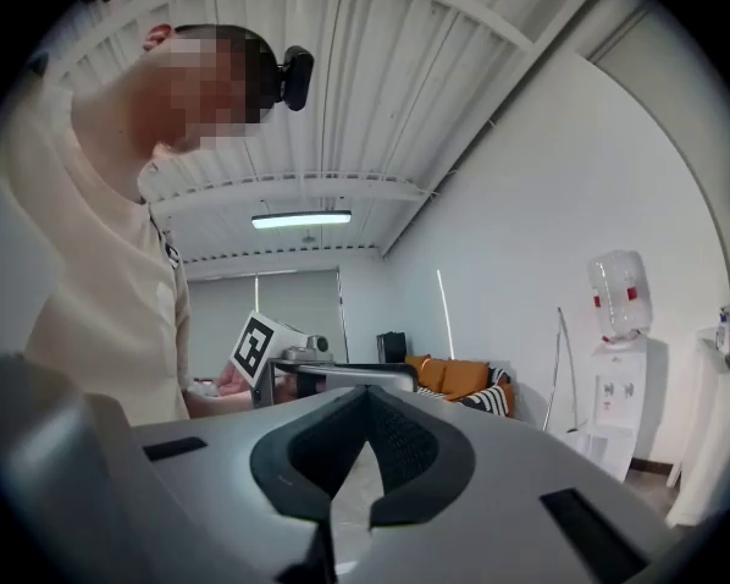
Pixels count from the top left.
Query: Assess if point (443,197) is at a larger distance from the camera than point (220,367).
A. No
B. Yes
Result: A
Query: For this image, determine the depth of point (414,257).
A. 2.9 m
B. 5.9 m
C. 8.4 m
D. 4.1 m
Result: A
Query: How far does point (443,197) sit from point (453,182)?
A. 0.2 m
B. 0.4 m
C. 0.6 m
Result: A
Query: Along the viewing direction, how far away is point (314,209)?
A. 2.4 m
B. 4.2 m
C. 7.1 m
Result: A
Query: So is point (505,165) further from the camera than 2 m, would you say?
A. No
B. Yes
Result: A
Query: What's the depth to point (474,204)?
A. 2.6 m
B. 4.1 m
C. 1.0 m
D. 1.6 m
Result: D
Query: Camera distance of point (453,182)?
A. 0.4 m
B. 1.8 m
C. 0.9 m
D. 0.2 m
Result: B
